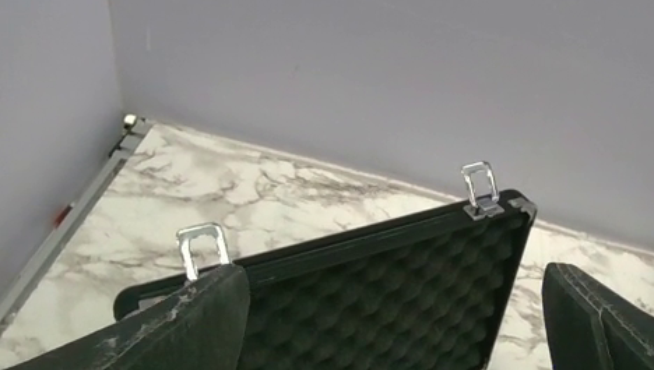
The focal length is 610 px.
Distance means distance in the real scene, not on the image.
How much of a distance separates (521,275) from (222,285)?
2.063 ft

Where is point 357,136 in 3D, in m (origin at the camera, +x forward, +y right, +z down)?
(0.762, 0.040, -0.061)

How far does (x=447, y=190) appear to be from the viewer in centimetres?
78.8

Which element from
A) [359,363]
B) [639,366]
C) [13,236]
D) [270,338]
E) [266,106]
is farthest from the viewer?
[266,106]

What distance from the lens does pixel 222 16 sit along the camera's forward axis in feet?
2.288

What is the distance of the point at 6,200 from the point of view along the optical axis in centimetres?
62.3

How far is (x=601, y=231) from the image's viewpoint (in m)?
0.768

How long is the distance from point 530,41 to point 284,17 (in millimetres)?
267

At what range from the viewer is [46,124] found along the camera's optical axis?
0.660 meters

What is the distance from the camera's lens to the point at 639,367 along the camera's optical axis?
79mm

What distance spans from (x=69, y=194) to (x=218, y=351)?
0.659 meters

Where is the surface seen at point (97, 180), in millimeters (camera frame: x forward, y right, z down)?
(745, -258, -4)

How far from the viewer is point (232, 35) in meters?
0.712

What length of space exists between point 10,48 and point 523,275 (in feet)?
1.865

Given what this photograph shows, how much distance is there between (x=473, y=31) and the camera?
633mm

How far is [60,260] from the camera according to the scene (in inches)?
25.30

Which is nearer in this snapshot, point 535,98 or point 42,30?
point 42,30

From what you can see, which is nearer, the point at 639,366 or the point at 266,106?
the point at 639,366

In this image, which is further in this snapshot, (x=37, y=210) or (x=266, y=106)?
(x=266, y=106)

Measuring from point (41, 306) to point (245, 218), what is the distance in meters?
0.214

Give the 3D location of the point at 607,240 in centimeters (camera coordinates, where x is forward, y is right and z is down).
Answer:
(76.5, 37.6, 7.5)

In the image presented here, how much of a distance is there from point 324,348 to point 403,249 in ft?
0.314

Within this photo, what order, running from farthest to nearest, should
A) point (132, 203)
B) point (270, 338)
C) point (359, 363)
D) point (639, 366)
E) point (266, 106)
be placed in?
point (266, 106) > point (132, 203) > point (359, 363) > point (270, 338) > point (639, 366)
